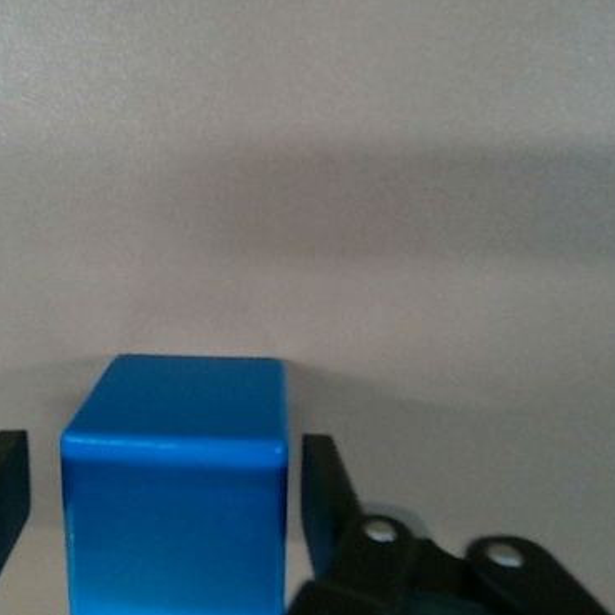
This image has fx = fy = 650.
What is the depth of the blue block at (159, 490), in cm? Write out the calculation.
Physical size ≈ 4.7 cm
Edges: (64, 490), (285, 490)
Size in pixels = 285 - 64 = 221 px
Distance = focal length × physical size / size in pixels = 650 × 4.7 / 221 = 13.8 cm
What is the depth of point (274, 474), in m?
0.133
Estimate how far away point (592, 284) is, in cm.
16.8
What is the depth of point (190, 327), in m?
0.180
